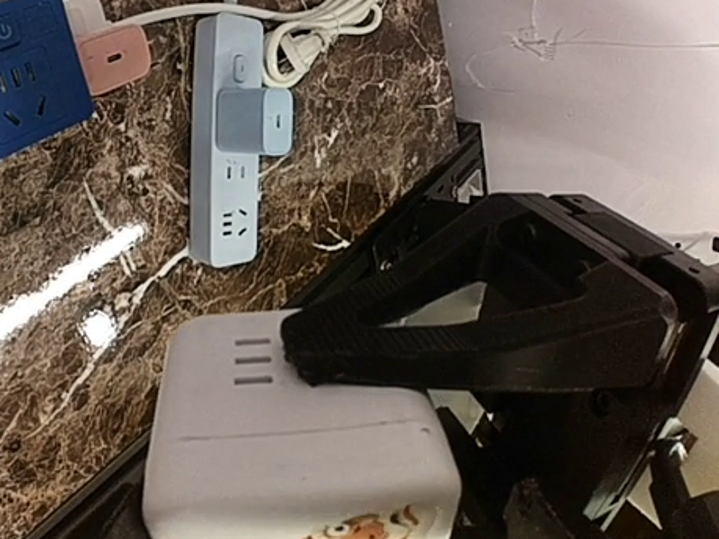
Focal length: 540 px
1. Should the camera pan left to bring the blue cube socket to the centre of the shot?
yes
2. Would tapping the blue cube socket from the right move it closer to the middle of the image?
no
